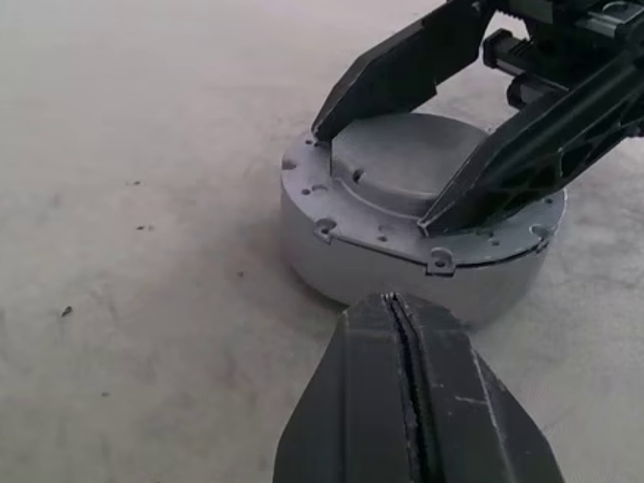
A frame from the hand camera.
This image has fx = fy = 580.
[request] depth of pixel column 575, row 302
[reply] About 179 millimetres
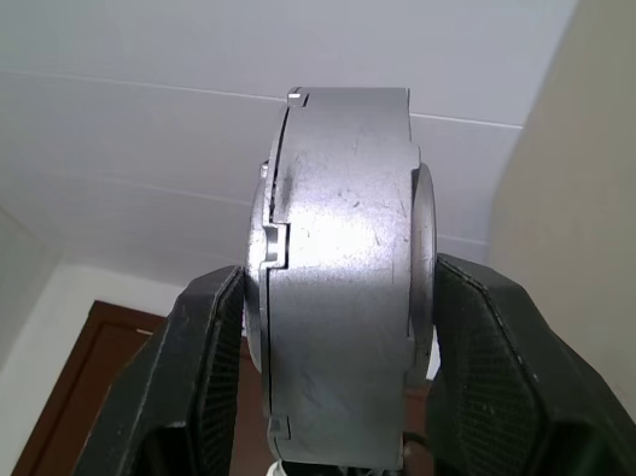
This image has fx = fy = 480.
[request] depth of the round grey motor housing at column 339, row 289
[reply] About 92 millimetres
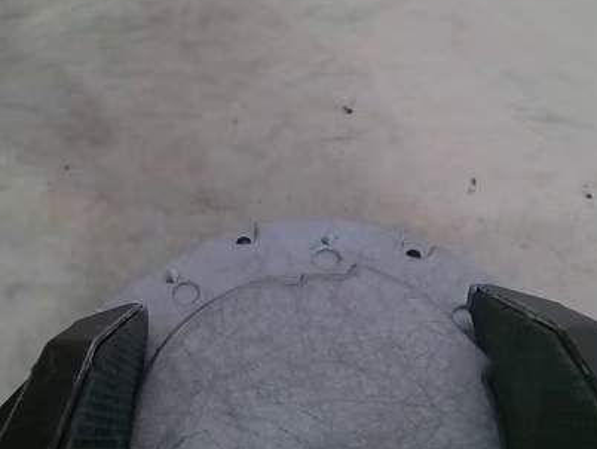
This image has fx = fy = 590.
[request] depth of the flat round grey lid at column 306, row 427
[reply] About 85 millimetres
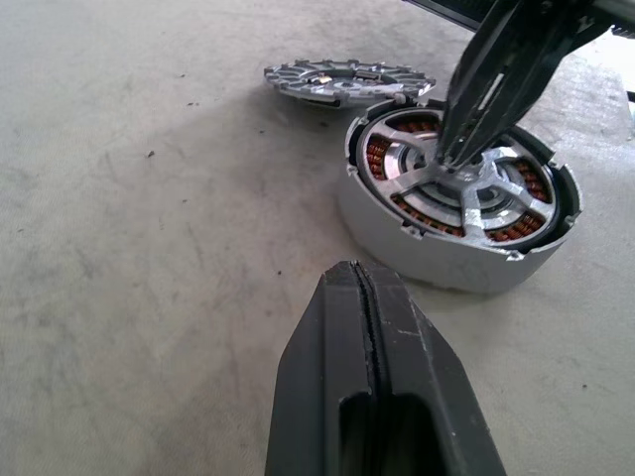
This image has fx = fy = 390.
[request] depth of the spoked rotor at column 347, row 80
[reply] About 203 millimetres
